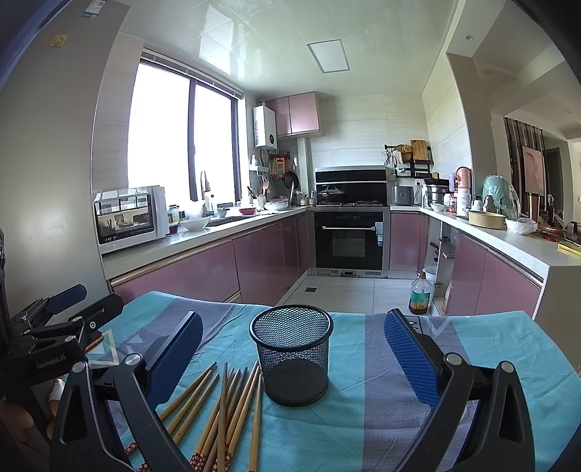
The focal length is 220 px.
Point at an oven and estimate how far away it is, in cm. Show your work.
Position in the image: (349, 246)
Opposite edges: (312, 241), (389, 242)
Apparent span = sqrt((389 - 312)**2 + (242 - 241)**2) = 77 px
Actual span ~ 84.1 cm
Distance = focal length * actual span / apparent span = 220 * 84.1 / 77 = 240.3 cm
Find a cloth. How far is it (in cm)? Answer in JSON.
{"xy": [366, 422], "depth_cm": 17.3}
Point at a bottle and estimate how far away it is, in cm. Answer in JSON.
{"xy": [420, 287], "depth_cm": 150.9}
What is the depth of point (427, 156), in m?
2.159
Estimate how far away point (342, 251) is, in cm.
239.1
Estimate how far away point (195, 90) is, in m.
1.510
